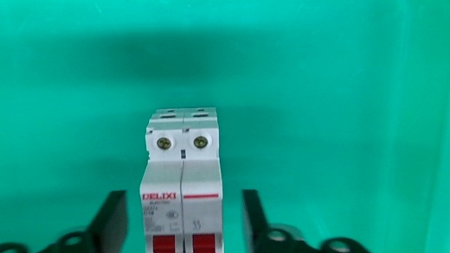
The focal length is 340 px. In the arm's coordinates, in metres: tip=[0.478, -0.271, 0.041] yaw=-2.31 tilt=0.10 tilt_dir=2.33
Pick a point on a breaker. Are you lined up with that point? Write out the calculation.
Breaker: at (181, 204)
Going straight down, the gripper lands at: (183, 205)
Gap right in the picture ≈ 0.001 m
Gap up in the picture ≈ 0.011 m
Picture right, in the arm's axes = (cos(yaw), sin(yaw)) = (cos(-2.31), sin(-2.31)) = (-0.674, -0.739)
Picture up, in the arm's axes = (-sin(yaw), cos(yaw)) = (0.739, -0.674)
Move = gap right × picture right + gap up × picture up = 0.001 × (-0.674, -0.739) + 0.011 × (0.739, -0.674) = (0.007, -0.008) m
Goal = tip + move = (0.478, -0.271) + (0.007, -0.008) = (0.485, -0.279) m
Length of the move = √(0.007² + (-0.008)²) = 0.011 m
Lined up (within 0.02 m)? 0.011 < 0.02, so yes
